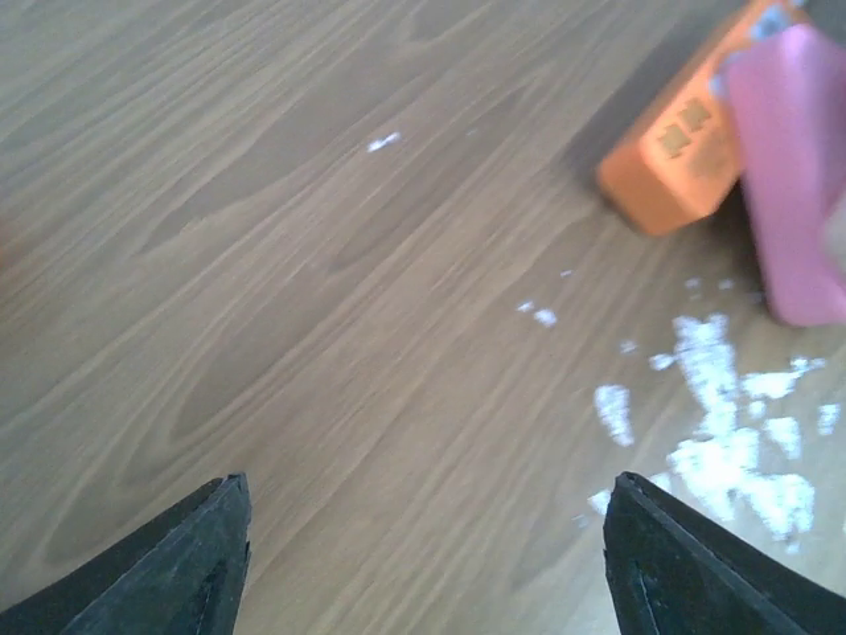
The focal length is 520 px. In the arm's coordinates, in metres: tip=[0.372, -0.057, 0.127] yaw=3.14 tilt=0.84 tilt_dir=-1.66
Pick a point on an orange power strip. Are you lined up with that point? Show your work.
Orange power strip: at (674, 166)
Going straight down, the gripper lands at: (398, 523)
Gap right in the image ≈ 0.123 m
Gap up in the image ≈ 0.149 m
Image right, in the arm's axes = (cos(yaw), sin(yaw)) = (cos(3.14), sin(3.14)) = (-1.000, 0.002)
Image up, in the arm's axes = (-sin(yaw), cos(yaw)) = (-0.002, -1.000)
Move = gap right * image right + gap up * image up = 0.123 * (-1.000, 0.002) + 0.149 * (-0.002, -1.000) = (-0.123, -0.149) m
New position = tip + move = (0.372, -0.057) + (-0.123, -0.149) = (0.249, -0.206) m
Distance to move = sqrt((-0.123)^2 + (-0.149)^2) = 0.193 m
Lined up (within 0.02 m)? 0.193 >= 0.02, so no
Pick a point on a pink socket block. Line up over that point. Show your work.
Pink socket block: at (785, 85)
Going straight down, the gripper lands at: (398, 523)
Gap right in the image ≈ 0.170 m
Gap up in the image ≈ 0.179 m
Image right, in the arm's axes = (cos(yaw), sin(yaw)) = (cos(3.14), sin(3.14)) = (-1.000, 0.002)
Image up, in the arm's axes = (-sin(yaw), cos(yaw)) = (-0.002, -1.000)
Move = gap right * image right + gap up * image up = 0.170 * (-1.000, 0.002) + 0.179 * (-0.002, -1.000) = (-0.170, -0.179) m
New position = tip + move = (0.372, -0.057) + (-0.170, -0.179) = (0.202, -0.236) m
Distance to move = sqrt((-0.170)^2 + (-0.179)^2) = 0.247 m
Lined up before moving (within 0.02 m)? 0.247 >= 0.02, so no
